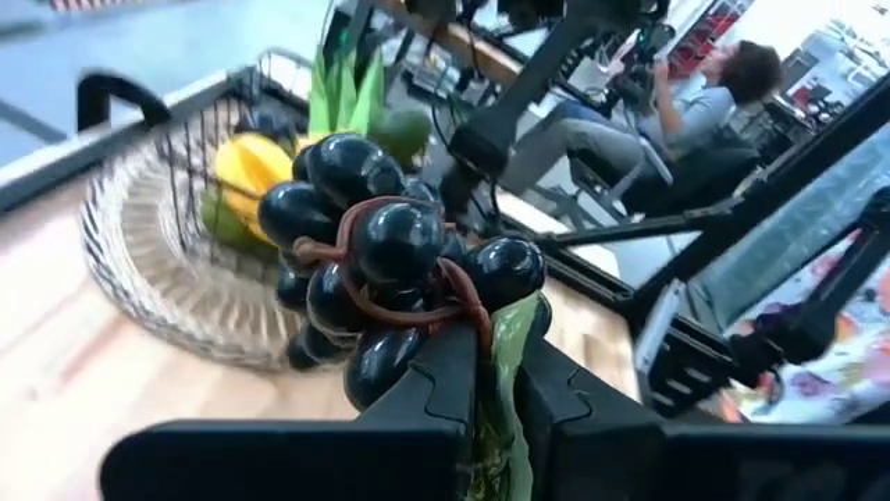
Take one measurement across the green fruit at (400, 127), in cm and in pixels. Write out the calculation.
True span ~ 6.4 cm
Endpoints: (385, 113), (424, 148)
Apparent span = sqrt((424 - 385)**2 + (148 - 113)**2) = 52 px
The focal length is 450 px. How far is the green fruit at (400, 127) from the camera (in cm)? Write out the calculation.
Distance from the camera = focal length * true span / apparent span = 450 * 6.4 / 52 = 55.4 cm
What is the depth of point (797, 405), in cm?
211.4
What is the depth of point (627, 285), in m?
0.773
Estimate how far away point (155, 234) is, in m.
0.443
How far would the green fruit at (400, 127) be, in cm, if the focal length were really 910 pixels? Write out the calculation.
Distance from the camera = focal length * true span / apparent span = 910 * 6.4 / 52 = 112.0 cm
